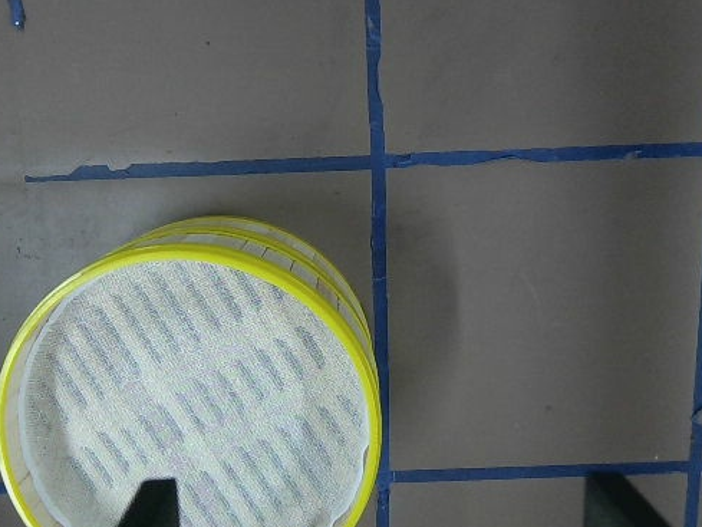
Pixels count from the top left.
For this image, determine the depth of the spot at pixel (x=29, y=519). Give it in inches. About 14.8 inches.
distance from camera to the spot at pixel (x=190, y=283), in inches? Roughly 15.3 inches from the viewpoint.
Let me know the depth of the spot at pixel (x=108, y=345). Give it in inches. Maybe 15.5 inches.
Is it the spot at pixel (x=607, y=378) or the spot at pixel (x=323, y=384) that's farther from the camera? I'd go with the spot at pixel (x=607, y=378).
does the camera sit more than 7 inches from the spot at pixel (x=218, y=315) yep
